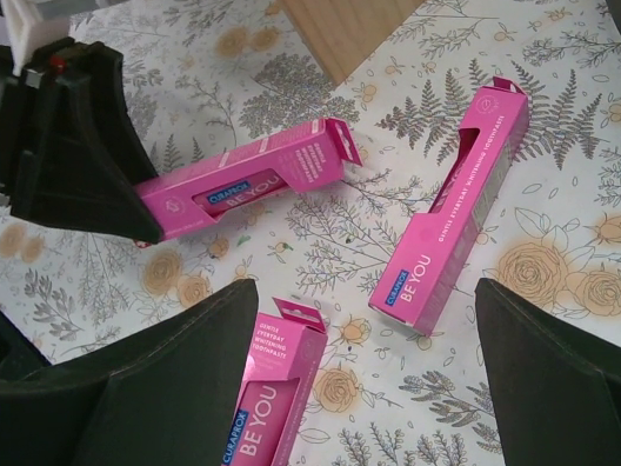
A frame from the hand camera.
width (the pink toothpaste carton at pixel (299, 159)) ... 4 centimeters.
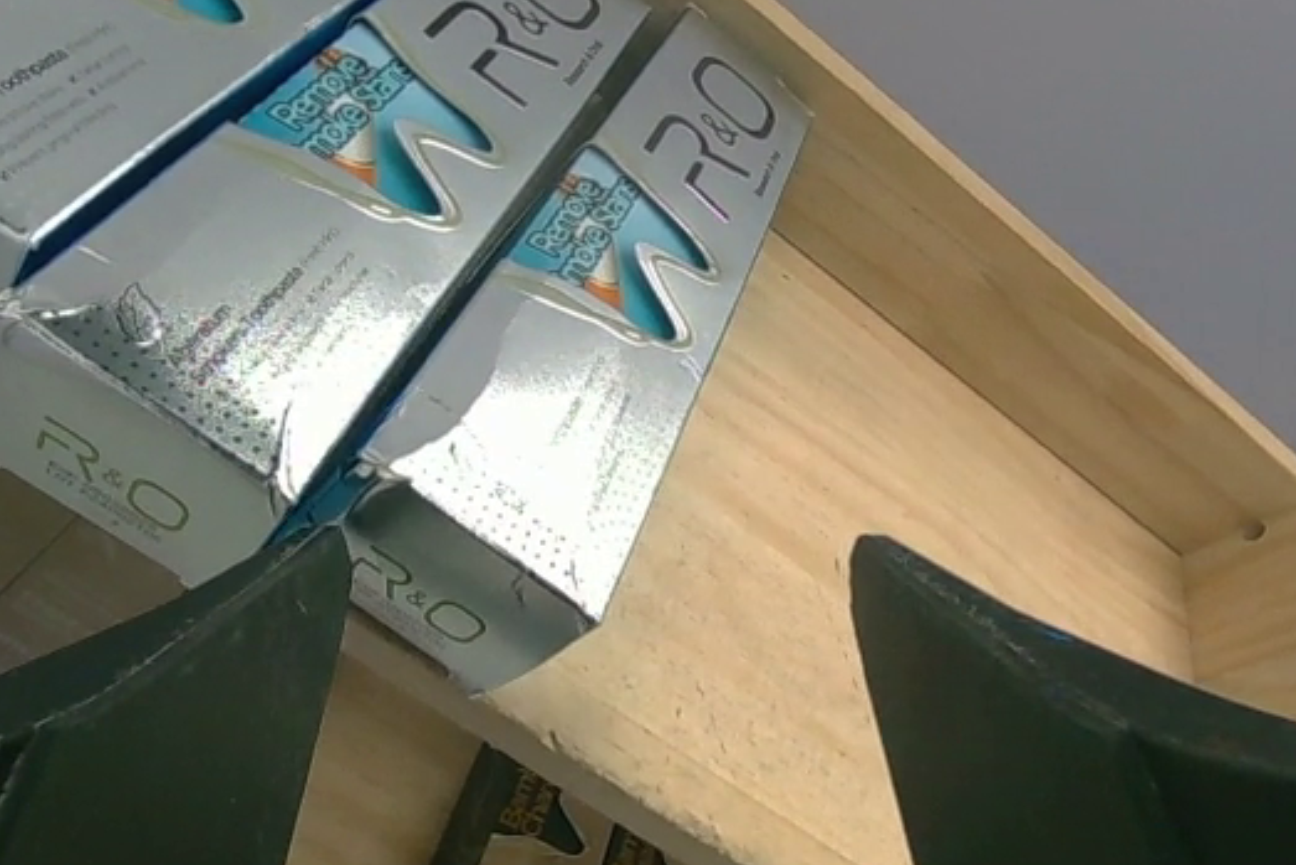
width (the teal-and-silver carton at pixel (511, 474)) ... 4 centimeters.
